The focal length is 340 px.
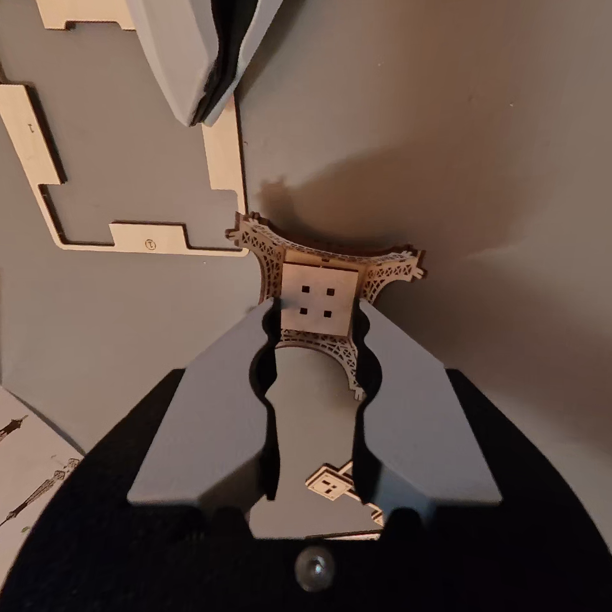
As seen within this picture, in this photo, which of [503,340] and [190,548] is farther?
[503,340]

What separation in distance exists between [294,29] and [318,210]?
0.058 m

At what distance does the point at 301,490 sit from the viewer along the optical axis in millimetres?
230

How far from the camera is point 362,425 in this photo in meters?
0.075

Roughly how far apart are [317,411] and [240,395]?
12.0 centimetres

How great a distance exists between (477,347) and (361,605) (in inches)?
5.75

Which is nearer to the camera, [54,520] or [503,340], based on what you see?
[54,520]

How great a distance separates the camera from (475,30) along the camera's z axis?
4.52 inches

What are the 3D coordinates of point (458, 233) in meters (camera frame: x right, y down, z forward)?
(0.064, -0.029, 0.142)

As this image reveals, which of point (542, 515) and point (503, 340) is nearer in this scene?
point (542, 515)

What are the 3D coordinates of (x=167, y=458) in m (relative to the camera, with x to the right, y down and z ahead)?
(-0.029, 0.032, 0.068)

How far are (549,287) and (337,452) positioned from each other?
14.9 centimetres

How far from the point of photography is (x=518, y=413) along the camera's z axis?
178 mm

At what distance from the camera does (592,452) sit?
7.26 inches

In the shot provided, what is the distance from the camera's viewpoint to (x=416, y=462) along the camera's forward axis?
66 mm

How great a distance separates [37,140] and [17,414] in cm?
17.1

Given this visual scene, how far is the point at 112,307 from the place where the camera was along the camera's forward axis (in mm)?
179

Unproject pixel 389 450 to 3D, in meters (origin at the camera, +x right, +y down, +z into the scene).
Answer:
(0.018, 0.031, 0.069)

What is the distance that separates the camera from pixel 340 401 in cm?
19.0

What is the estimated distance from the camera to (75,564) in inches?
2.03

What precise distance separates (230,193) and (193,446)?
0.108 metres
